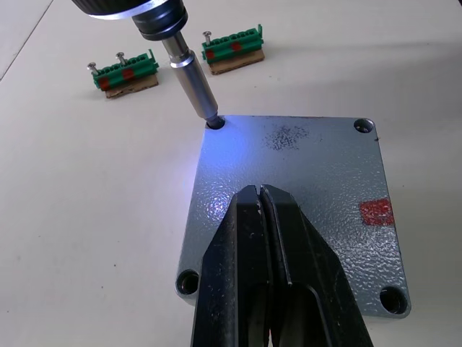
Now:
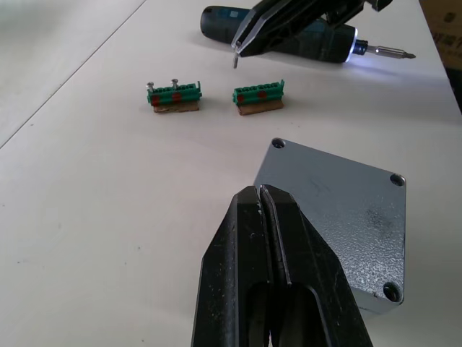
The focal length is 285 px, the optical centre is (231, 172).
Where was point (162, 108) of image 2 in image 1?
[115, 91]
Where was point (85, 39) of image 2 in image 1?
[11, 25]
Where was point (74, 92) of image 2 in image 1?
[9, 94]
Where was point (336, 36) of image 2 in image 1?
out of view
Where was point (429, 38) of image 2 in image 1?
out of view
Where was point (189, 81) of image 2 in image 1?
[140, 52]
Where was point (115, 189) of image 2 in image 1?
[73, 203]
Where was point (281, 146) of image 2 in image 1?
moved
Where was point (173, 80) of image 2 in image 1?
[118, 54]
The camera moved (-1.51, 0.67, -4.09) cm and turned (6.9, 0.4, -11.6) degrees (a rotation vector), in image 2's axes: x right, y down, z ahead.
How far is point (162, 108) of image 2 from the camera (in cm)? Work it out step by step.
Same point in image 1: (115, 91)
Lens distortion: small
Corrected for the turn = (115, 91) rotated by (-6.9, -0.4, 11.6) degrees = (131, 106)
Shift in x = 131 - 162 = -31 px
Pixels from centre = 131 - 231 = -100 px
Depth = (focal length * move right - pixels from centre * move ahead) / shift = (285 * (-1.51) - (-100) * (-4.09)) / (-31) = (-430.35 - 409) / (-31) = -839.35 / (-31) = 27.1 cm
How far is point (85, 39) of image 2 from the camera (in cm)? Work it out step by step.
Same point in image 1: (11, 25)
Lens distortion: small
Corrected for the turn = (11, 25) rotated by (-6.9, -0.4, 11.6) degrees = (50, 27)
Shift in x = 50 - 85 = -35 px
Pixels from centre = 50 - 231 = -181 px
Depth = (focal length * move right - pixels from centre * move ahead) / shift = (285 * (-1.51) - (-181) * (-4.09)) / (-35) = (-430.35 - 740.29) / (-35) = -1170.64 / (-35) = 33.4 cm
